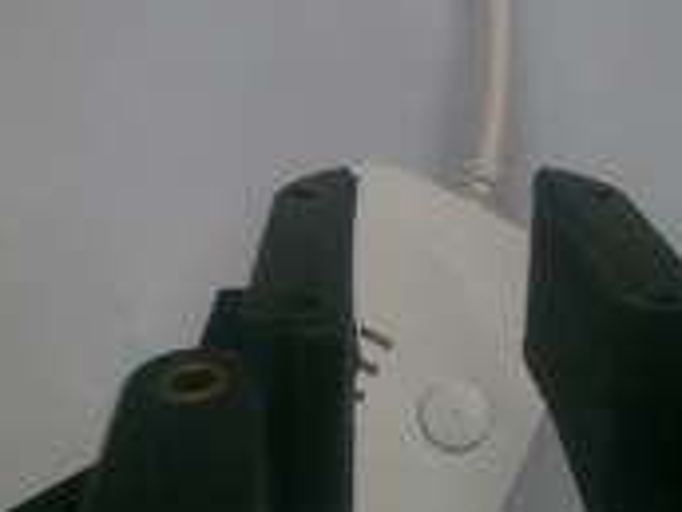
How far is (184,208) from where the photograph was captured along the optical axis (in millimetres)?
232

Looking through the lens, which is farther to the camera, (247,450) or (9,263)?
(9,263)

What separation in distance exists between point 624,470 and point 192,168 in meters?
0.176

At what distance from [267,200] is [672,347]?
16.9 centimetres

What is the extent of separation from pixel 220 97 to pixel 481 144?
7.5 centimetres

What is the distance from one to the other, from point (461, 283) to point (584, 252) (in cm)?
11.3

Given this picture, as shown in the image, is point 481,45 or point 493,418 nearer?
point 493,418

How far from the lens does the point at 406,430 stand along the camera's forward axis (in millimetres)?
183

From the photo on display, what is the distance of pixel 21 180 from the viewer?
23.1 cm

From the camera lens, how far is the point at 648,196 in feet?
0.798

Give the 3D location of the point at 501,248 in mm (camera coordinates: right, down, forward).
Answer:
(37, -2, 200)

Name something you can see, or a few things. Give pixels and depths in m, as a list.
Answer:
- strip (434, 307): 0.193 m

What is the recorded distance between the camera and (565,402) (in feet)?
0.294

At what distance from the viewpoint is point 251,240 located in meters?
0.230

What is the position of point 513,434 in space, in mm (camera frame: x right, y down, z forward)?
(36, 37, 184)

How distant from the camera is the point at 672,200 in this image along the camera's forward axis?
0.244 meters

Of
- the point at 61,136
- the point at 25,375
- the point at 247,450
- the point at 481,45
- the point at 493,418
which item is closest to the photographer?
the point at 247,450

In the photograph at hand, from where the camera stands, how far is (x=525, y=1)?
264 mm
